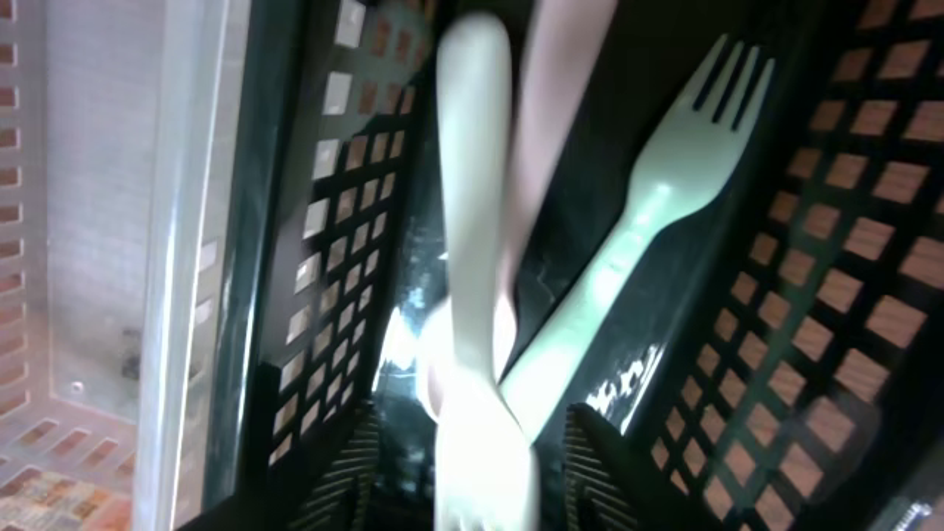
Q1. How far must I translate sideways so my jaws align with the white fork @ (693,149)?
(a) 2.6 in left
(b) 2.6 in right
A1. (b)

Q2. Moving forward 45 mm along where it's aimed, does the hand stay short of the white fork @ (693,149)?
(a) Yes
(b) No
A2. (a)

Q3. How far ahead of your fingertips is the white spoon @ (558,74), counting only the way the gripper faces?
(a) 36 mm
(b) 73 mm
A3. (b)

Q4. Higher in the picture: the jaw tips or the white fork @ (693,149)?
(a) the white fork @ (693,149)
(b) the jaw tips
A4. (a)

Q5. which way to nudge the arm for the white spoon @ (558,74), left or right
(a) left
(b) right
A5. (b)

